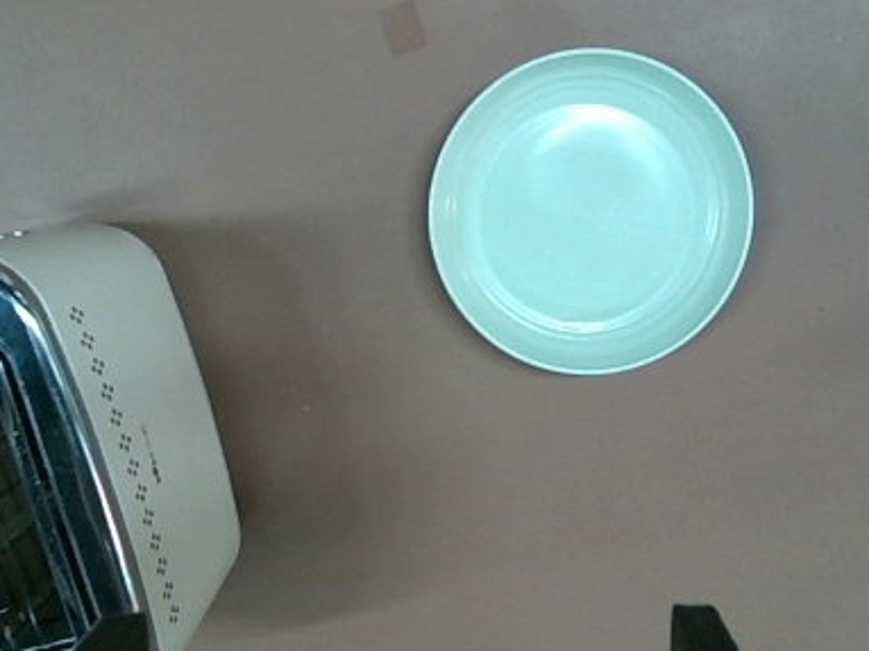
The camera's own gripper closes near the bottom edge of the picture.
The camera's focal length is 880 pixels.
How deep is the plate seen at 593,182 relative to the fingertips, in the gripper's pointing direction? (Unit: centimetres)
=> I'd say 39.7 cm.
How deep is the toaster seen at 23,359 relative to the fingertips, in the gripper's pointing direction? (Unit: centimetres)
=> I'd say 22.2 cm.
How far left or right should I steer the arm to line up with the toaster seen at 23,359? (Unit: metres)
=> Around 0.187 m left.
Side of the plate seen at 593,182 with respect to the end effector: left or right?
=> Pretty sure it's right.
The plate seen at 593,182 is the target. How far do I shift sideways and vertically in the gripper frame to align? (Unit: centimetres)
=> Shift 8.5 cm right and 9.8 cm up.
